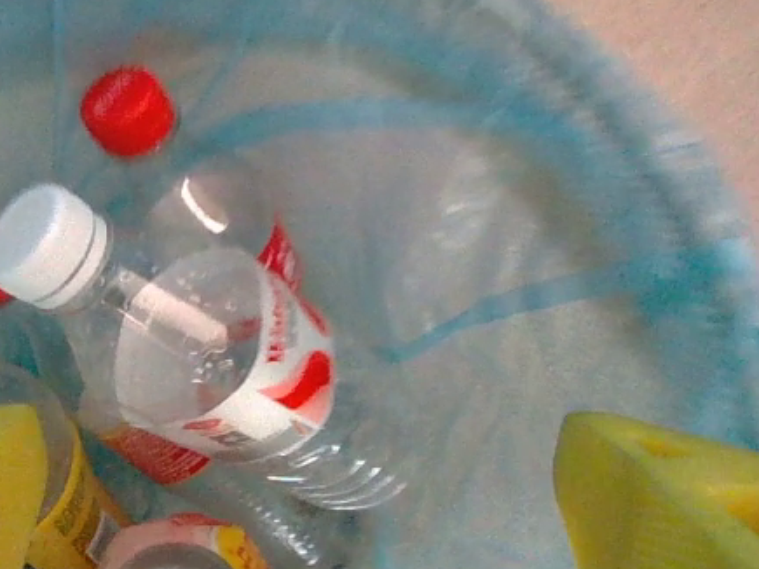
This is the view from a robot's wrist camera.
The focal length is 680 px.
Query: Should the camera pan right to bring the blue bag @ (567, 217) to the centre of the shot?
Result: Yes
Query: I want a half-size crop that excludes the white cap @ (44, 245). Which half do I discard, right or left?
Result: Left
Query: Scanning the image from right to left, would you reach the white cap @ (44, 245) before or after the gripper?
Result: After
